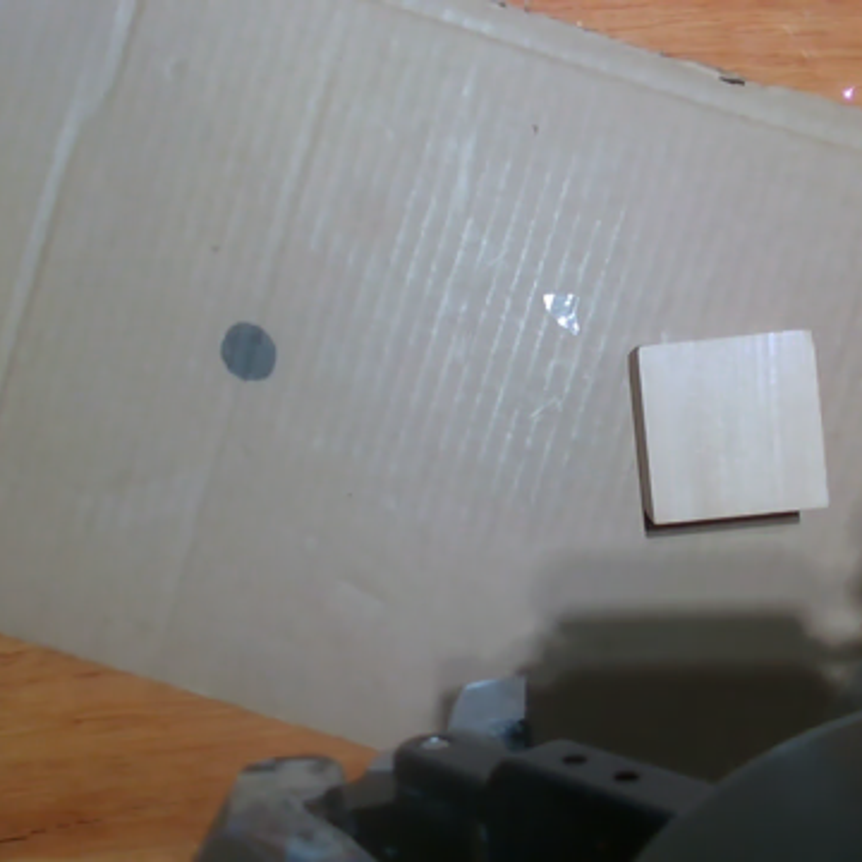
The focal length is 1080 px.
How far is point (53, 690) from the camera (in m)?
0.425
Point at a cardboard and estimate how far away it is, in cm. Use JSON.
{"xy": [463, 192], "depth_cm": 41.8}
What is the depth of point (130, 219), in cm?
41.8
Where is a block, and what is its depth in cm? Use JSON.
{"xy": [724, 391], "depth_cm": 36.0}
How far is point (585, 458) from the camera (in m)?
0.419
